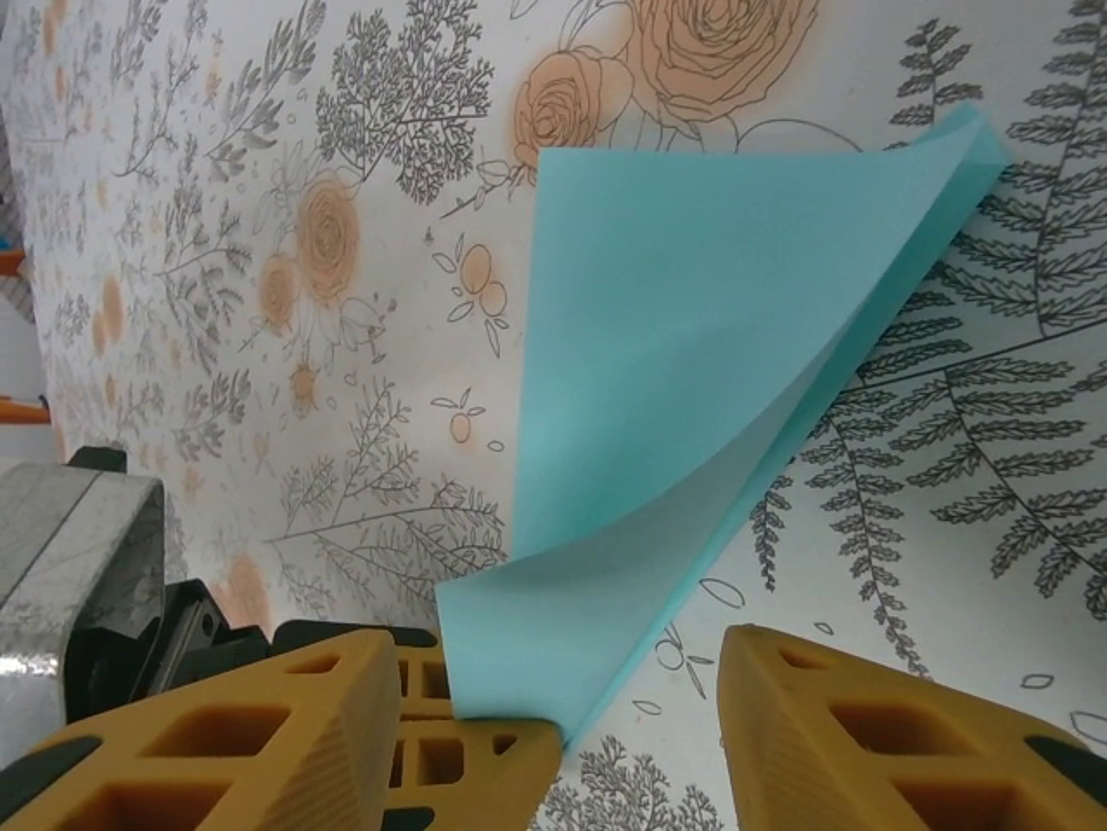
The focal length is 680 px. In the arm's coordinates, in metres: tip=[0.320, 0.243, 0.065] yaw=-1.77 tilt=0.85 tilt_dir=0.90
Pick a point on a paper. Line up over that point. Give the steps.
Paper: at (692, 347)
Going straight down, the gripper lands at: (750, 572)
Gap right in the image ≈ -0.012 m
Gap up in the image ≈ 0.043 m
Image right, in the arm's axes = (cos(yaw), sin(yaw)) = (cos(-1.77), sin(-1.77)) = (-0.198, -0.980)
Image up, in the arm's axes = (-sin(yaw), cos(yaw)) = (0.980, -0.198)
Move = gap right × image right + gap up × image up = -0.012 × (-0.198, -0.980) + 0.043 × (0.980, -0.198) = (0.045, 0.003) m
Goal = tip + move = (0.320, 0.243) + (0.045, 0.003) = (0.365, 0.246) m
Distance to move = √(0.045² + 0.003²) = 0.045 m
Lined up to begin with (within 0.02 m)? 0.045 ≥ 0.02, so no
